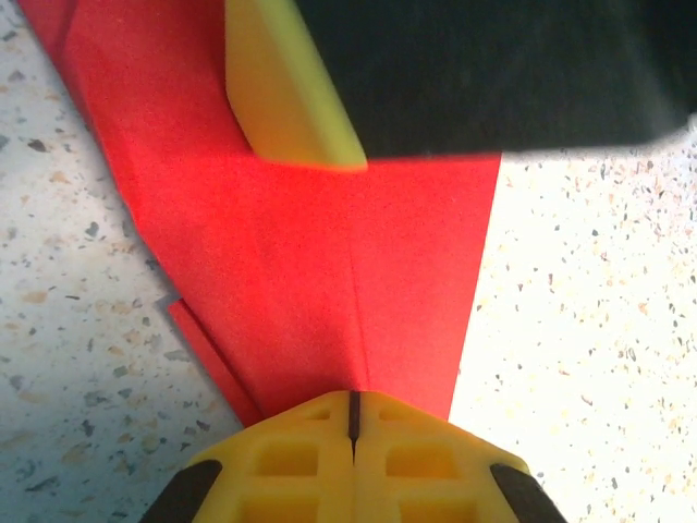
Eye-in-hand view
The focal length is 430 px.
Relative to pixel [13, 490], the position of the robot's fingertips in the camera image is higher.
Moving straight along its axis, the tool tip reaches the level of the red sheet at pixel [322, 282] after 1.5 cm.
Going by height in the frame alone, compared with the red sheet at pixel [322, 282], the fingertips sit lower.
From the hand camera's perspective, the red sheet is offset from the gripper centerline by 2.5 cm up.
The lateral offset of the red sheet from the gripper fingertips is 0.7 cm left.
